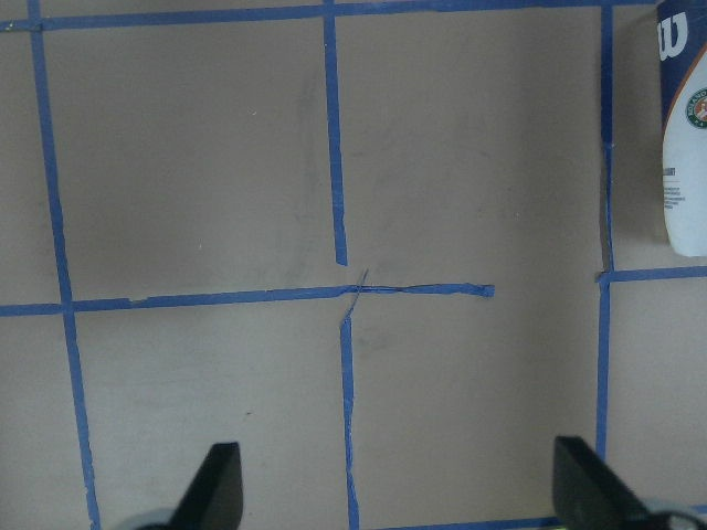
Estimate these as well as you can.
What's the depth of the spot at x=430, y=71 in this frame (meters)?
0.437

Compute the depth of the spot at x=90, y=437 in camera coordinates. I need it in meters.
0.472

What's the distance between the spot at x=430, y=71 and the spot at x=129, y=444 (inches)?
17.0

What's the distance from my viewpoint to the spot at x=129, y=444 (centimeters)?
47.4

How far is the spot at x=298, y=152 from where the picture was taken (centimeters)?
44.3

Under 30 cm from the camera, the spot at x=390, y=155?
No.

